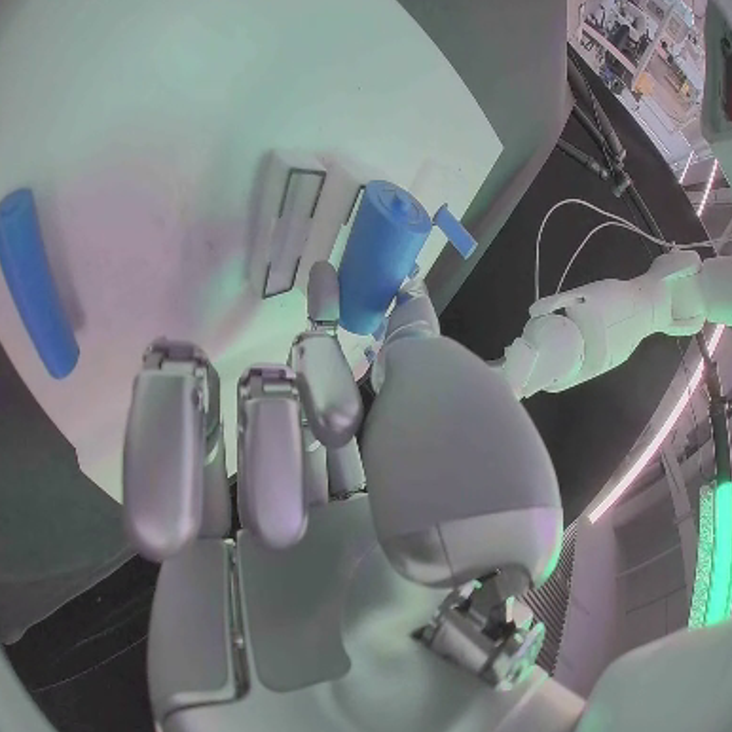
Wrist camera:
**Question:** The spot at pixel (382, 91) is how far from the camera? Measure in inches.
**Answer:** The spot at pixel (382, 91) lies at roughly 3.6 in from the camera.

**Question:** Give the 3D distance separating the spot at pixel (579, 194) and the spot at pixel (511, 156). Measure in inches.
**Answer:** The segment joining the spot at pixel (579, 194) and the spot at pixel (511, 156) has a length of 16.4 in.

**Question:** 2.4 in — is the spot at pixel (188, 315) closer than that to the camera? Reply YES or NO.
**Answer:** NO.

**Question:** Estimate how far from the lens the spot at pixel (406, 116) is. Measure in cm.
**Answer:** Along the camera's viewing axis, the spot at pixel (406, 116) is 11.2 cm out.

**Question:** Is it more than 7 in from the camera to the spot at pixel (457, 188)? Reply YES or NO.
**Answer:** YES.

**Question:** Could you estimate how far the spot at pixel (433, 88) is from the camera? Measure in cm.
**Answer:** The spot at pixel (433, 88) has a depth from the camera of 10.8 cm.

